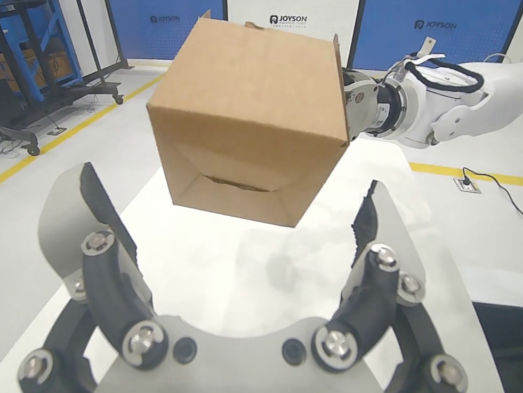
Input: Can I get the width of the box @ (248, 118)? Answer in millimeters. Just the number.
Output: 76
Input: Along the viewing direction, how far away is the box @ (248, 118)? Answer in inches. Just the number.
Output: 3.7
